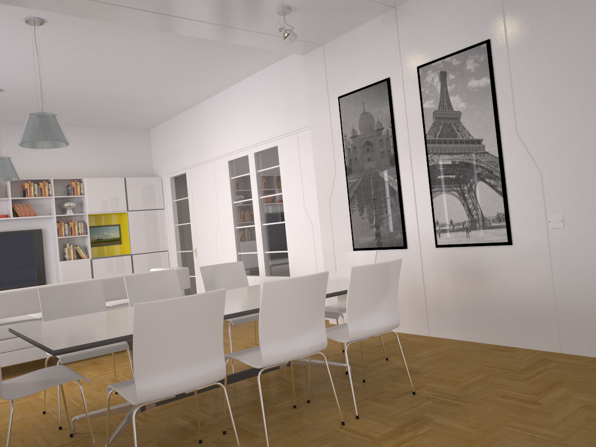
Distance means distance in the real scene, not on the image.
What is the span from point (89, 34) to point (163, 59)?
113 centimetres

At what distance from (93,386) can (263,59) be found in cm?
453

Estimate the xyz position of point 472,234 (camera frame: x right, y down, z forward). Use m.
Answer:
(1.58, 0.20, 4.67)

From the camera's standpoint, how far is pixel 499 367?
12.8 ft

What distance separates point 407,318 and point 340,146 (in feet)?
6.79

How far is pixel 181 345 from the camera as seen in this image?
2.49 meters

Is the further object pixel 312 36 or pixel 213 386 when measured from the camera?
pixel 312 36

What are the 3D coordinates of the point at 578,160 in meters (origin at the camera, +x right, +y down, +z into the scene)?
(2.14, -0.40, 3.93)

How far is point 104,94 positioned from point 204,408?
5754 millimetres

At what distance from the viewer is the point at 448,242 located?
16.0ft

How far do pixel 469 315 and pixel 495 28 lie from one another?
2.54 meters

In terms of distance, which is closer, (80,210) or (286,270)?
(286,270)

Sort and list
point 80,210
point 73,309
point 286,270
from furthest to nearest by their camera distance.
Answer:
1. point 80,210
2. point 286,270
3. point 73,309

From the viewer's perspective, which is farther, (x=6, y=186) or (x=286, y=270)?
(x=6, y=186)

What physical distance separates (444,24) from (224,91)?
427cm

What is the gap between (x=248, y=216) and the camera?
7960 millimetres

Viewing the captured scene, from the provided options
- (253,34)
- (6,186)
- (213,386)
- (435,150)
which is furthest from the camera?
(6,186)

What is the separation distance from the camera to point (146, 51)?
20.5 ft

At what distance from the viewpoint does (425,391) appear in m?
3.53

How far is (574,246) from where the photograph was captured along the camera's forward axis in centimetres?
399

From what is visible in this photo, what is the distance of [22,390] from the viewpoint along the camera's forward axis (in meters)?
2.82

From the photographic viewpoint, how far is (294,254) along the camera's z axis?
7.04 metres

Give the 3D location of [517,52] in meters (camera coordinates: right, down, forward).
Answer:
(1.81, -1.33, 4.26)
